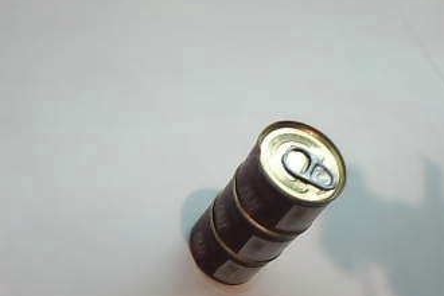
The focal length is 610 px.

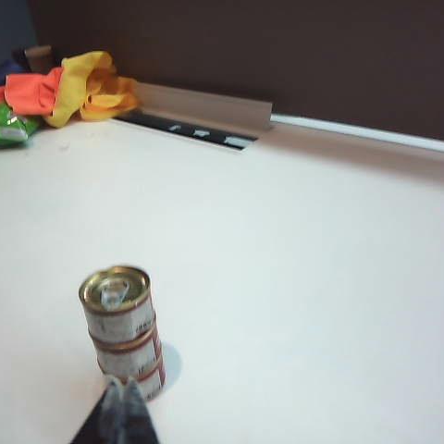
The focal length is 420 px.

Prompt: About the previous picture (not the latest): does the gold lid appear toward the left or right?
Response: Right.

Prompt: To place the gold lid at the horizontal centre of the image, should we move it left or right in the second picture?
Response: Right.

